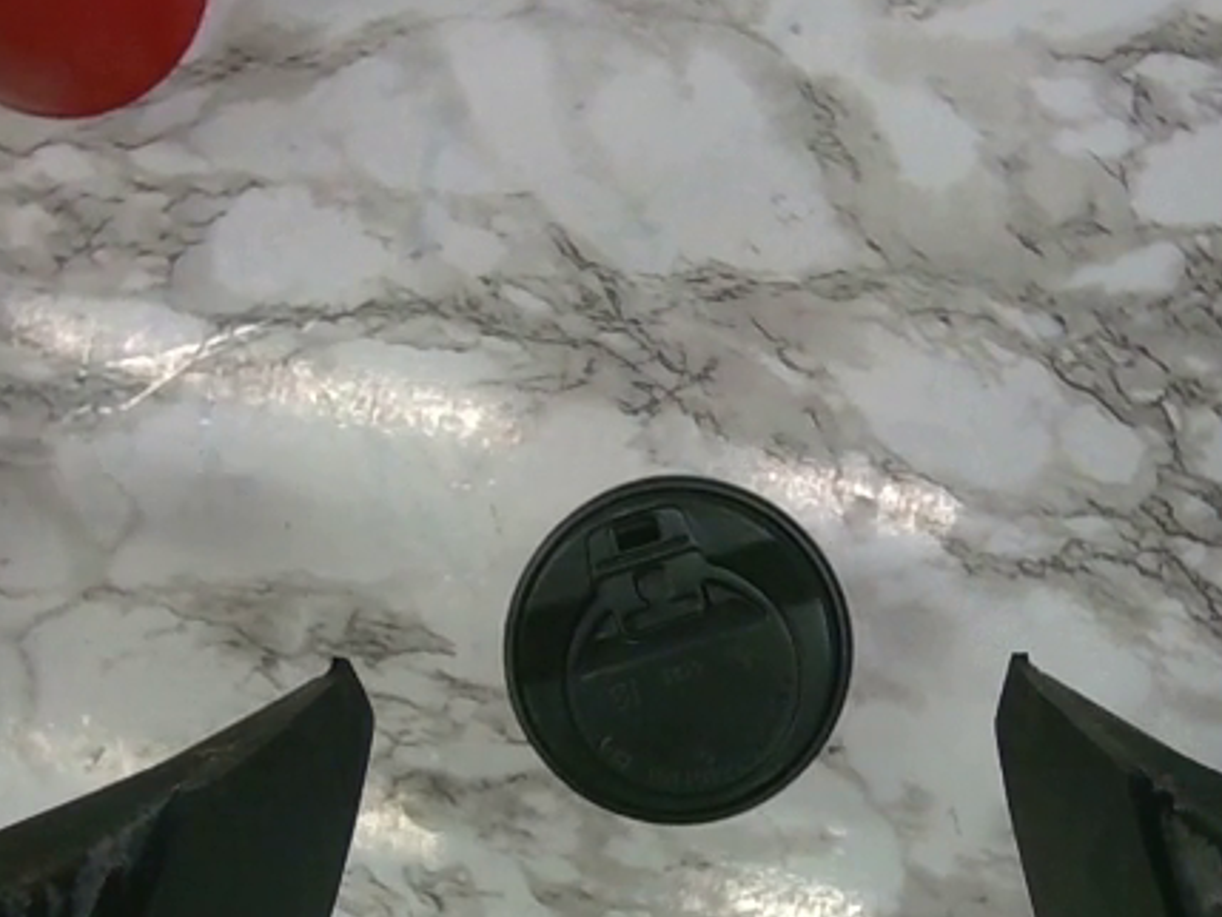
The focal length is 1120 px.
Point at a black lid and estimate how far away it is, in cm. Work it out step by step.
Location: (676, 642)
Edge pixels: (557, 530), (799, 772)
Apparent size = √((799 - 557)² + (772 - 530)²) = 342 px
Real size ≈ 8.6 cm
Depth = focal length · real size / apparent size = 1120 · 8.6 / 342 = 28.2 cm
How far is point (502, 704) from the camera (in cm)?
39.9
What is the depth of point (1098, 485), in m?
0.40
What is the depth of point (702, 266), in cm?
39.9
